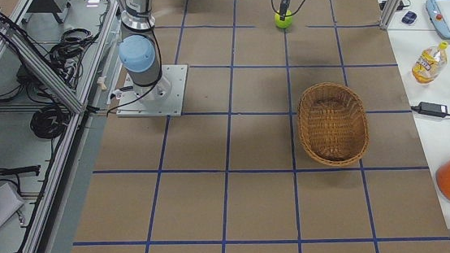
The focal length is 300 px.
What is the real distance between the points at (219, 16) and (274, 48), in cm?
33.2
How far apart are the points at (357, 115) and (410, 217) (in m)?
0.387
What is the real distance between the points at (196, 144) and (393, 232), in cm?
73.4
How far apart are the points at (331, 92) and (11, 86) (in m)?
2.168
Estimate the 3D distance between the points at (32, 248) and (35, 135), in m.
0.690
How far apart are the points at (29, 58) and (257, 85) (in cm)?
121.8
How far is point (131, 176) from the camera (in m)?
1.055
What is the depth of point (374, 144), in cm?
111.1
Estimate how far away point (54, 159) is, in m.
1.785
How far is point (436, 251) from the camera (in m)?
0.924
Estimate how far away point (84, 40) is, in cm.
227.6
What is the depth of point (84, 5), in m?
2.466
